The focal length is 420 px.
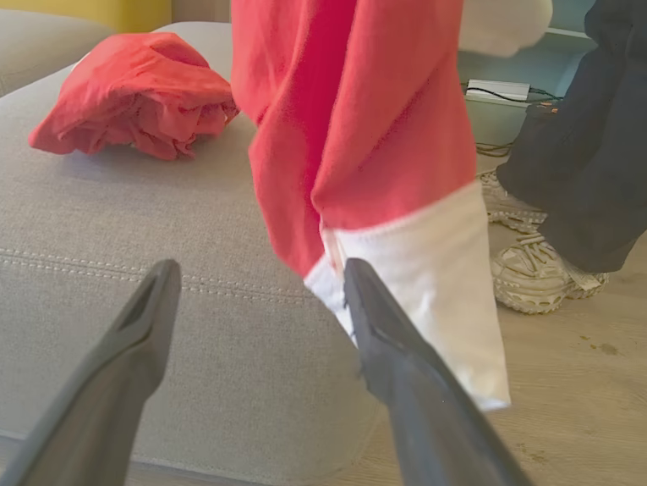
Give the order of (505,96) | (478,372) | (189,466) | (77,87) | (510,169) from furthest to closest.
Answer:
1. (505,96)
2. (510,169)
3. (189,466)
4. (77,87)
5. (478,372)

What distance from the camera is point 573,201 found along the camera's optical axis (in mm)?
839

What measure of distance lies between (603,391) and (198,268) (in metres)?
0.753

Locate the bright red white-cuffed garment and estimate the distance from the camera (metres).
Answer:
(353,97), 0.169 metres

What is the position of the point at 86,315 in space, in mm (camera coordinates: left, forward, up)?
(190, 315, -59)

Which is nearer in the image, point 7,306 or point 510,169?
point 7,306

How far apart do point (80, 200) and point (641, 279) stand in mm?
1207

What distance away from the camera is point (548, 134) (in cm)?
99.6

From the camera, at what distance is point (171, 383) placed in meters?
0.344

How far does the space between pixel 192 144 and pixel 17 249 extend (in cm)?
18.9

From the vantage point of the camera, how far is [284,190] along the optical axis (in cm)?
20.9

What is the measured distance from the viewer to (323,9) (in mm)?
161

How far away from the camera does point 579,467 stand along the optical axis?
63.4cm

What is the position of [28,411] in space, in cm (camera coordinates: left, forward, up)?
(28.7, 37.6, -16.5)

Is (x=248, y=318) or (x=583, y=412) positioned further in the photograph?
(x=583, y=412)

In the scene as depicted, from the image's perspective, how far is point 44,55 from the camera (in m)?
0.749

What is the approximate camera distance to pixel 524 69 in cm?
160.1

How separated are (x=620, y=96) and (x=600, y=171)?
0.429 ft

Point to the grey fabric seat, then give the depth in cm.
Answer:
[30,207], 32.4 cm
